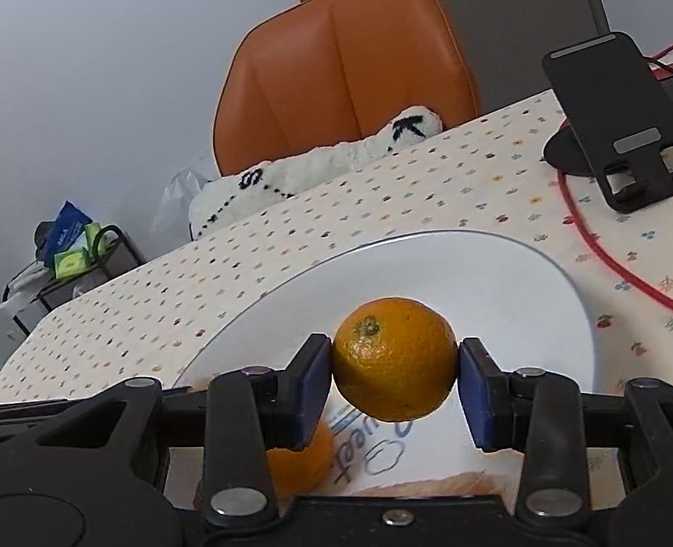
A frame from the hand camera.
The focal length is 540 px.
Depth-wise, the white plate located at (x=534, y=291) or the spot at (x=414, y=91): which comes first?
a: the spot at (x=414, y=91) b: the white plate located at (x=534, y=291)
b
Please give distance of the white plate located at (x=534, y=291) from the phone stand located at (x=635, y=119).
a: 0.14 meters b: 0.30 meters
a
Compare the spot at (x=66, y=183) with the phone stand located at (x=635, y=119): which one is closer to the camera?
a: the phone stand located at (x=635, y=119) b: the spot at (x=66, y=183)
a
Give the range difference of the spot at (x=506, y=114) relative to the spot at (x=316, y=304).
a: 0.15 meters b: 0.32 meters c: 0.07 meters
a
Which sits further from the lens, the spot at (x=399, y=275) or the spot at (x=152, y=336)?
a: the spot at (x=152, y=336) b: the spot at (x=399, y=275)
a
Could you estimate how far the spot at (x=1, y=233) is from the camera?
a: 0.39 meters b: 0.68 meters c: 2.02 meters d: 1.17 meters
c
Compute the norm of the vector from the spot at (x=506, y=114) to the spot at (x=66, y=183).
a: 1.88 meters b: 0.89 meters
a
